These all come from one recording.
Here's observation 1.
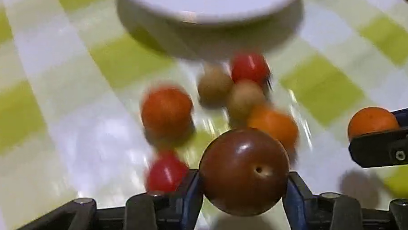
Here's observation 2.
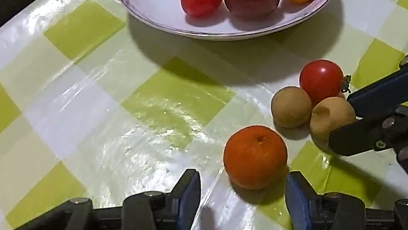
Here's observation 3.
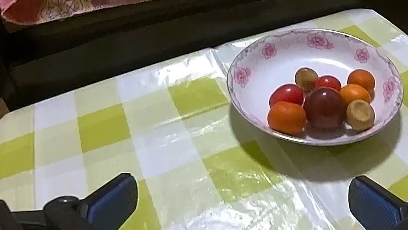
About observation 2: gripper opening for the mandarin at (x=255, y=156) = 3.4 cm.
